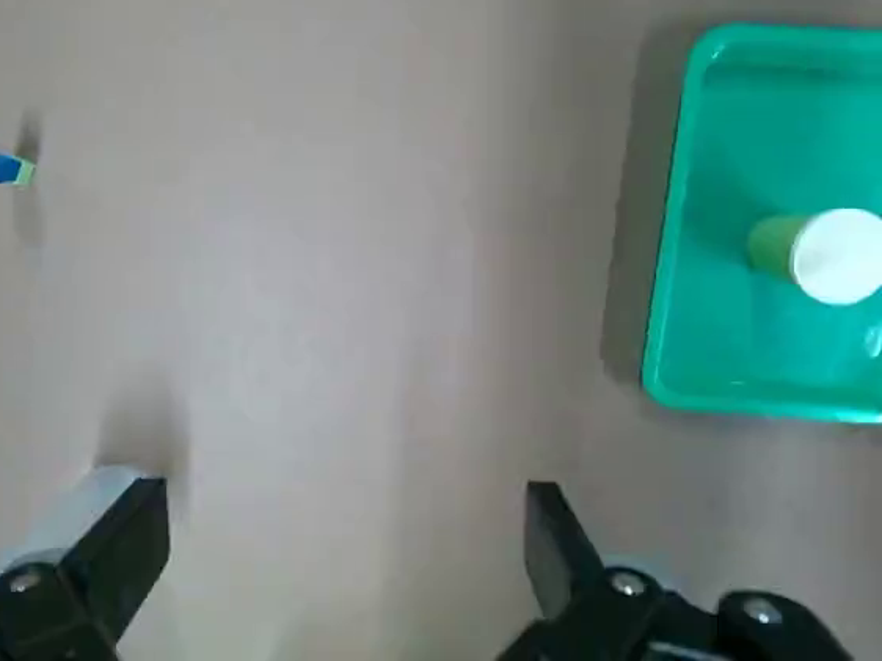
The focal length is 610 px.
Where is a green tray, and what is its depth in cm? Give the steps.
Pixel: (779, 131)
Edges: (761, 412), (780, 25)
Apparent size = √((780 − 761)² + (412 − 25)²) = 387 px
Actual size ≈ 31.8 cm
Depth = focal length × actual size ÷ apparent size = 610 × 31.8 ÷ 387 = 50.1 cm
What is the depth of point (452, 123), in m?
0.544
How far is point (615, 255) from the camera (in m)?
0.545
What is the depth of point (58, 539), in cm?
52.0
